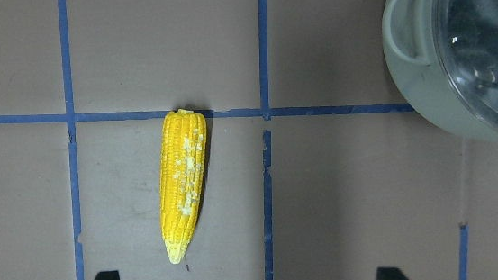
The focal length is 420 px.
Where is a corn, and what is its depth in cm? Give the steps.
Position in the image: (185, 127)
Endpoints: (176, 263), (185, 109)
Size in pixels = sqrt((185 - 176)^2 + (263 - 109)^2) = 154 px
Actual size ≈ 18.2 cm
Distance = focal length * actual size / size in pixels = 420 * 18.2 / 154 = 49.6 cm
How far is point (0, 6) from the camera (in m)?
0.500
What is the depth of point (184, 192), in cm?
47.0
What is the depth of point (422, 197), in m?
0.507
